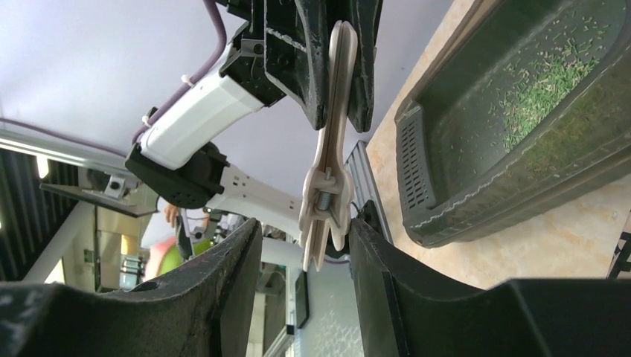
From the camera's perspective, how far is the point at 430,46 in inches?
25.56

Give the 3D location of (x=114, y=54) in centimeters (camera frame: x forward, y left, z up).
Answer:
(67.1, 42.4, 26.6)

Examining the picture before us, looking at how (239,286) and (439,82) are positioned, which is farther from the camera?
(439,82)

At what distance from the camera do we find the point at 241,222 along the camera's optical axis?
79.7 centimetres

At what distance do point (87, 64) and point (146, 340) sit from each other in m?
0.827

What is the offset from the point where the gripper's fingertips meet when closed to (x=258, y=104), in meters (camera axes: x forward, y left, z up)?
(0.171, 0.053, 0.096)

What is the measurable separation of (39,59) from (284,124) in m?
0.536

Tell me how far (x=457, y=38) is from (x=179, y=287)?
18.14 inches

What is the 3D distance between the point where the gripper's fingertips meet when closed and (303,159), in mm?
757

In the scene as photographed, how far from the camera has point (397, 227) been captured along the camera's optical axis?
1.965 ft

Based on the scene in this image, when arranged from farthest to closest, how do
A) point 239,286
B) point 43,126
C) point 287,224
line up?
point 43,126, point 287,224, point 239,286

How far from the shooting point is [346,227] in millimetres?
153

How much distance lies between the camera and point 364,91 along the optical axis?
0.127 m

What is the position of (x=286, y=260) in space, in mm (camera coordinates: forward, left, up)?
(942, 87, -234)

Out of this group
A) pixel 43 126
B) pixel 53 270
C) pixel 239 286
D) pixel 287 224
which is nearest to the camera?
pixel 239 286

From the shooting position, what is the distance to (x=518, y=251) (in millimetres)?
357

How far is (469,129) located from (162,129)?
41.7 cm

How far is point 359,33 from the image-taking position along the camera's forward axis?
0.425 feet

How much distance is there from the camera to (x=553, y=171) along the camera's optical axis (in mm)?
259

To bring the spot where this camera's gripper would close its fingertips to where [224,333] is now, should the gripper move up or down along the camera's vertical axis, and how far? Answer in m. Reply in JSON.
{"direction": "down", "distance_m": 0.019}

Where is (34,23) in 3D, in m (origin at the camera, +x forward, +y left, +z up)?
(0.621, 0.548, 0.307)

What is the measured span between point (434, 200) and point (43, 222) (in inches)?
175.78

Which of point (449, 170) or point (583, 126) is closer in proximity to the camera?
point (583, 126)

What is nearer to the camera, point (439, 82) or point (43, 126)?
point (439, 82)

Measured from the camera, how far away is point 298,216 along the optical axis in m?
0.556

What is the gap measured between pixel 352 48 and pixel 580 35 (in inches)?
14.59

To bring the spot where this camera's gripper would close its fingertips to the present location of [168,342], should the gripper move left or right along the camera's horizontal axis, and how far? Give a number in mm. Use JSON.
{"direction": "left", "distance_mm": 21}
